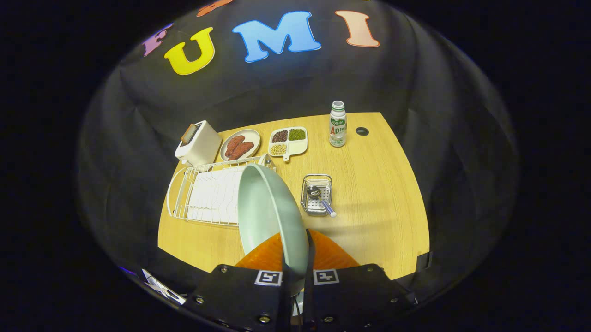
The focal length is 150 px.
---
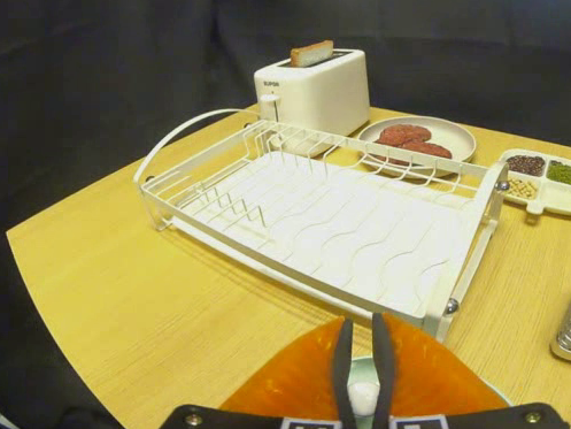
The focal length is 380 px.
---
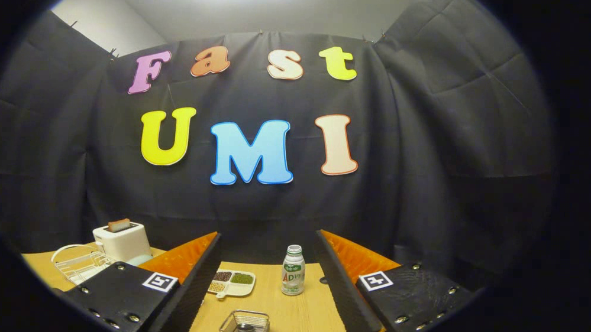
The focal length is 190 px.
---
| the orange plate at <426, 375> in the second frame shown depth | 9.5 centimetres |
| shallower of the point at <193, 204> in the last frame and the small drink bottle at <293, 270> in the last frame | The small drink bottle at <293, 270> in the last frame |
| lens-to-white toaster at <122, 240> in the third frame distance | 38.5 centimetres |
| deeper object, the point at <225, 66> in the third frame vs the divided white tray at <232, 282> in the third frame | The point at <225, 66> in the third frame |
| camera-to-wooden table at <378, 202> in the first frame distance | 40.0 centimetres |
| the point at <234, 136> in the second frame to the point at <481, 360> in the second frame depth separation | 29.7 centimetres |
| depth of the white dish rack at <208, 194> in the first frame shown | 50.9 centimetres |
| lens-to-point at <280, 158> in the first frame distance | 56.7 centimetres |
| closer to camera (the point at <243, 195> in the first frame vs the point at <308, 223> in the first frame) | The point at <243, 195> in the first frame |
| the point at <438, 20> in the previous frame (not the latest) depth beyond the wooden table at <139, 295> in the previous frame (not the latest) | 23.1 centimetres |
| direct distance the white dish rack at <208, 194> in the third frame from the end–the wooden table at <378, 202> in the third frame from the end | 60.4 centimetres |
